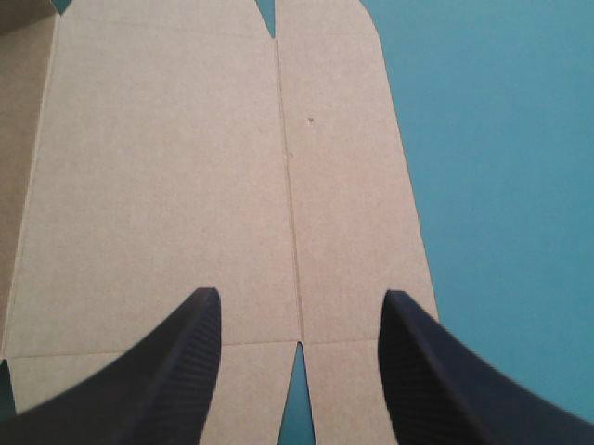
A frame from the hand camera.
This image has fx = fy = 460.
[request] Does the gap between the lens and the narrow notch @ column 297, row 380 exceed 70 cm?
[reply] no
[request] Please compare the flat brown box @ column 167, row 185 and pixel column 19, row 24 and say which is nearer to the camera.
[reply] the flat brown box @ column 167, row 185
[request] What's the camera depth reading for pixel column 355, row 55?
[reply] 43.2 cm
[request] Tell me how far into the scene pixel column 378, row 383 sits, measured from the camera.
[reply] 31.0 cm
[request] Please report the distance between the lens and pixel column 253, row 208.
[reply] 35.7 cm
[request] what is distance of pixel column 270, row 393 to the camera
[reply] 30.0 cm
[request] What is the depth value of pixel column 574, row 367?
[reply] 32.1 cm
[request] Along the viewing direction, how far away is pixel column 269, row 419?
[reply] 29.4 cm
